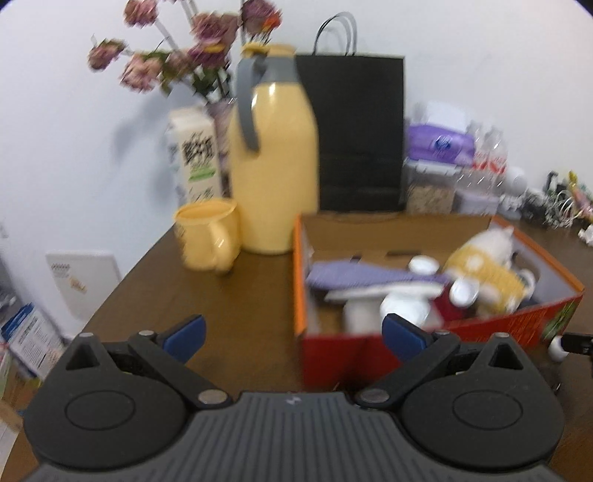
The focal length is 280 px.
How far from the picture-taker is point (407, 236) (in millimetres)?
389

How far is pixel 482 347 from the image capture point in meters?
0.079

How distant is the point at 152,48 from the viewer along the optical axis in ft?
1.582

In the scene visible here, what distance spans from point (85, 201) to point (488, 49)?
1.220m

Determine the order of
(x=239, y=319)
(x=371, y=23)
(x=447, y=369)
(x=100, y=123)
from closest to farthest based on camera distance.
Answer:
1. (x=447, y=369)
2. (x=239, y=319)
3. (x=371, y=23)
4. (x=100, y=123)

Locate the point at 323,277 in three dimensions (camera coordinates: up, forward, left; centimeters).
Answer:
(-2.9, 27.1, -2.9)

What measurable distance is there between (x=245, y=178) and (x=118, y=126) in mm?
503

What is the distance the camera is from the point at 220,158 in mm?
482

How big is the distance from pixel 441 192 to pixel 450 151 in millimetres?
85

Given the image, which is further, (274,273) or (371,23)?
(371,23)

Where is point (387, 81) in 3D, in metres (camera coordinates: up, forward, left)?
(0.300, 0.413, -0.169)

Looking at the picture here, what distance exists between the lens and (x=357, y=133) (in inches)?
18.58

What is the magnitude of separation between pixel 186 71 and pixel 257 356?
49.7 centimetres

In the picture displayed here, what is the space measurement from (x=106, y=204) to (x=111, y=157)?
14.9 cm

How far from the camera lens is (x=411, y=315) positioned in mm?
204

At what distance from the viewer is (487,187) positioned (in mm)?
548

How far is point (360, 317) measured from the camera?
230 millimetres

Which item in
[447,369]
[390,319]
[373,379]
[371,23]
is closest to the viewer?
[447,369]

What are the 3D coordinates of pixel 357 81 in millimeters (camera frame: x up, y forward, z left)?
(301, 427, -115)

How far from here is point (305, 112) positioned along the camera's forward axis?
0.367m

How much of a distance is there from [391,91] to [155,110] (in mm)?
544

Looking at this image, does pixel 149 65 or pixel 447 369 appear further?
pixel 149 65
